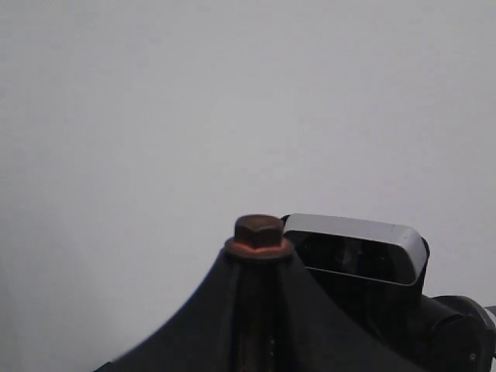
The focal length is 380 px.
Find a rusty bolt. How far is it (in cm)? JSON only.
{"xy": [258, 232], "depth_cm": 10.6}
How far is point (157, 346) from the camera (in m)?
0.07
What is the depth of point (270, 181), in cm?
63.4
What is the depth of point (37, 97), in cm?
67.4
